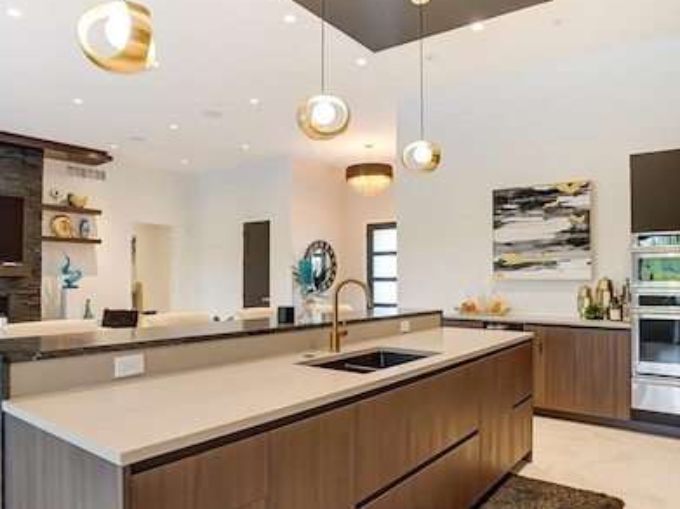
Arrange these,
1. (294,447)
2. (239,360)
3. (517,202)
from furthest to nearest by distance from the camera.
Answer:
1. (517,202)
2. (239,360)
3. (294,447)

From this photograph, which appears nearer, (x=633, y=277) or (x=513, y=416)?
(x=513, y=416)

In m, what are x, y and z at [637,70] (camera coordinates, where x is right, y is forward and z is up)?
(2.67, 4.96, 1.65)

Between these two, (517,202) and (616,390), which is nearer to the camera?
(616,390)

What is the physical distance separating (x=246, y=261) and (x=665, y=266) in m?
6.55

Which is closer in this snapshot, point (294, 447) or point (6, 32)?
point (294, 447)

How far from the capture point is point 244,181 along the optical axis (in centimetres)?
943

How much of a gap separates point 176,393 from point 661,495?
3039 millimetres

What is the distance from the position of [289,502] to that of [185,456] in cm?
45

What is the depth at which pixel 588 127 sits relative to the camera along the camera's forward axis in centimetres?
518

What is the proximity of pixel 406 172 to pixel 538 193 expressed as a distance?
1.62m

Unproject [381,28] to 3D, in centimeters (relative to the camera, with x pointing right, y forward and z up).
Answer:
(31, 419, 174)

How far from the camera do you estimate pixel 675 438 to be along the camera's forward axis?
14.0 feet

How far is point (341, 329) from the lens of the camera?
301 centimetres

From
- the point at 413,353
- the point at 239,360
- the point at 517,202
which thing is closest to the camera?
the point at 239,360

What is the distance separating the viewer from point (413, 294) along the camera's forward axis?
6.15 meters

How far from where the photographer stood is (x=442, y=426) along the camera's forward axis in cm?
248

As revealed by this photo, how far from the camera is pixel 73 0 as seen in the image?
3.89 meters

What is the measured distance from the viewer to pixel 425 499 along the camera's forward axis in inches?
91.4

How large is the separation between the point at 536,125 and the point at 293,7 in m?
2.76

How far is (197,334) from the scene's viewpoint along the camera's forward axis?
236 centimetres

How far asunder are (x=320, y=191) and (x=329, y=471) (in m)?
7.97

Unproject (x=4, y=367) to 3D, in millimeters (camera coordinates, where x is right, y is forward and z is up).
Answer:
(-1089, 1633, -368)
